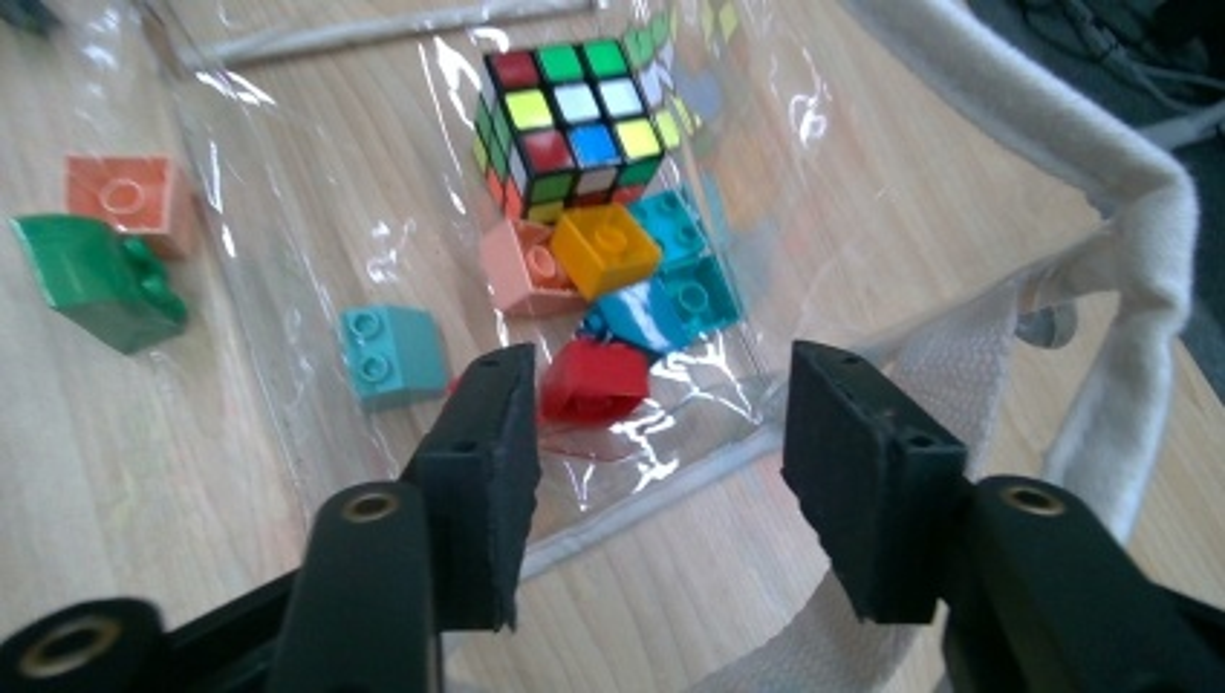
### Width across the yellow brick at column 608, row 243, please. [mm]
36 millimeters

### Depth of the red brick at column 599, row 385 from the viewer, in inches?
9.0 inches

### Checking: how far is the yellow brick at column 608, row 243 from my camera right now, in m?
0.245 meters

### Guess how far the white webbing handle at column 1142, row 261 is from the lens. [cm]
8.1 centimeters

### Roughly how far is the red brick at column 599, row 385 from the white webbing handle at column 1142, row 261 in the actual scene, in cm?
16.7 centimeters

